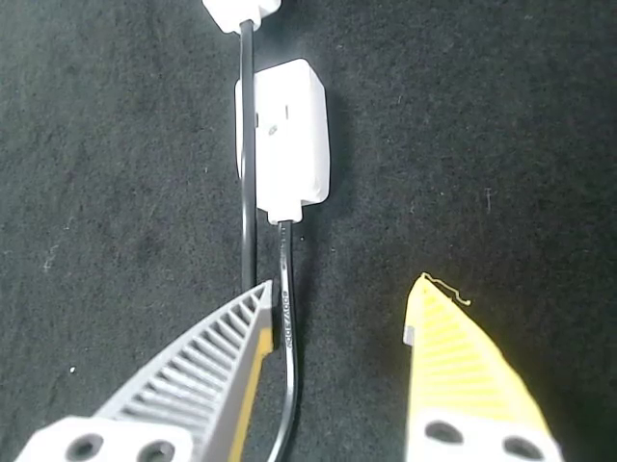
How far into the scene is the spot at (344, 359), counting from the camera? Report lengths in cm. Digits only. 14.8
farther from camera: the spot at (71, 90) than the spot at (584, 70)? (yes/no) Yes
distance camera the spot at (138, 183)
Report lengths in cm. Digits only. 19.7
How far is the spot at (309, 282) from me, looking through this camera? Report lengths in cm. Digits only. 15.7
